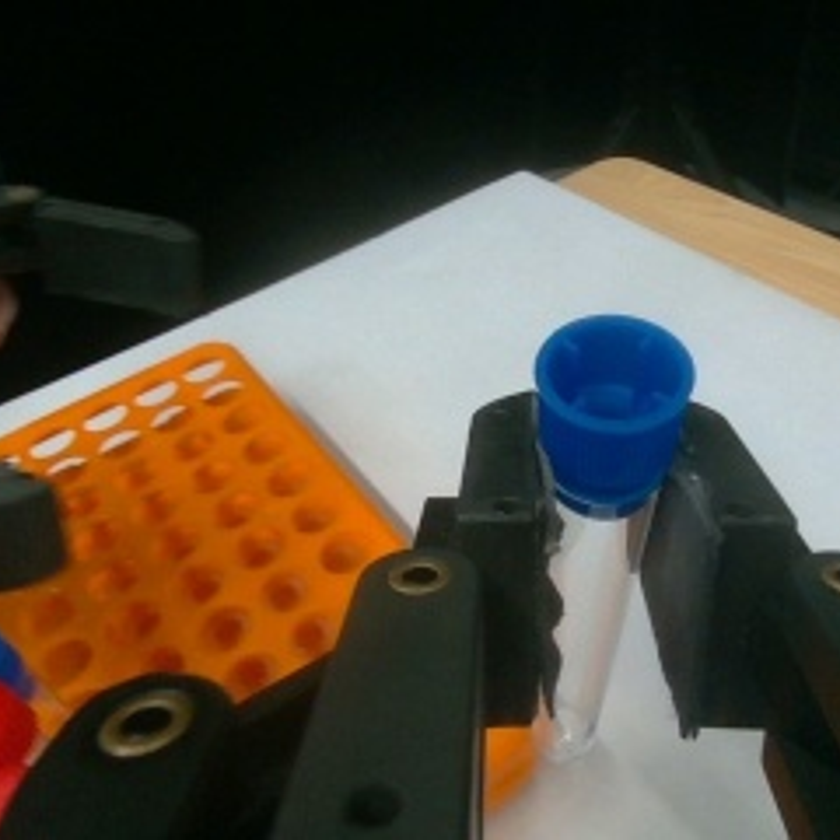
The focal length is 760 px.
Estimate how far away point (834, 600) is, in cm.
6.5
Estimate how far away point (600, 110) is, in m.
1.551
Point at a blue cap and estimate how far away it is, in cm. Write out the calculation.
Position in the image: (614, 365)
Opposite edges: (540, 416), (680, 416)
Size in pixels = 680 − 540 = 140 px
Real size ≈ 1.2 cm
Depth = focal length × real size ÷ size in pixels = 760 × 1.2 ÷ 140 = 6.5 cm
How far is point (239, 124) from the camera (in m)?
1.009
